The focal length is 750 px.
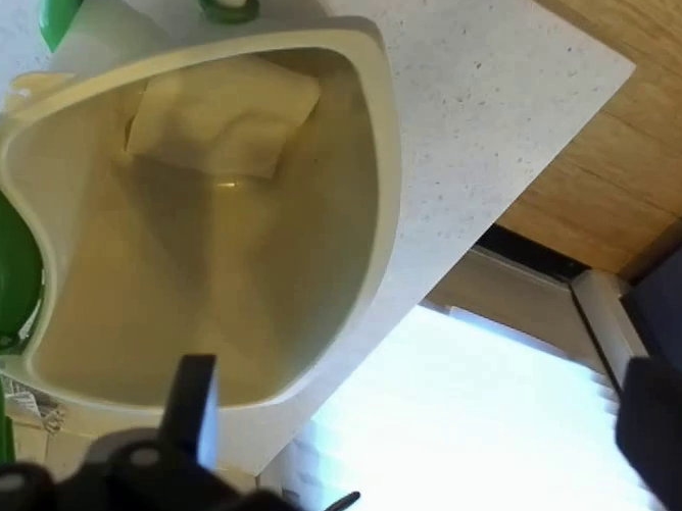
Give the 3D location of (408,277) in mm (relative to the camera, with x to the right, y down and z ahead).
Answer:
(64, 22, 730)

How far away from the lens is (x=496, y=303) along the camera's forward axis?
183.5 cm

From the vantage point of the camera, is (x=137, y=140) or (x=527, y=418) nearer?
(x=137, y=140)

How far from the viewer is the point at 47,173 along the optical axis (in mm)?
359

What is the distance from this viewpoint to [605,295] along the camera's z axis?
2.015 metres

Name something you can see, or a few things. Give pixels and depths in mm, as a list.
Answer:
- paper towel (228,114): 563 mm
- trash can (128,298): 503 mm

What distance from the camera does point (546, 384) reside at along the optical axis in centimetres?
169.4

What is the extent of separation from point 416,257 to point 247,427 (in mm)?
312

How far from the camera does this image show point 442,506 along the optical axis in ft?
4.139

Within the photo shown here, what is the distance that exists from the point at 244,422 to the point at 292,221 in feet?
1.256

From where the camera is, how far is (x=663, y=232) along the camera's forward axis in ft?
6.644

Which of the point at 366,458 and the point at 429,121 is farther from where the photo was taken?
the point at 366,458

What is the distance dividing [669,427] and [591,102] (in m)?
0.518

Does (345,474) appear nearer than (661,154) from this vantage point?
Yes

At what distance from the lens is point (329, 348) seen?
18.03 inches

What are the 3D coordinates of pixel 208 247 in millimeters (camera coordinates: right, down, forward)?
(-103, -6, 573)

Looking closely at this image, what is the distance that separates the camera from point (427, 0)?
1.793ft

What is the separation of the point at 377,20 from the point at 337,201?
151 mm
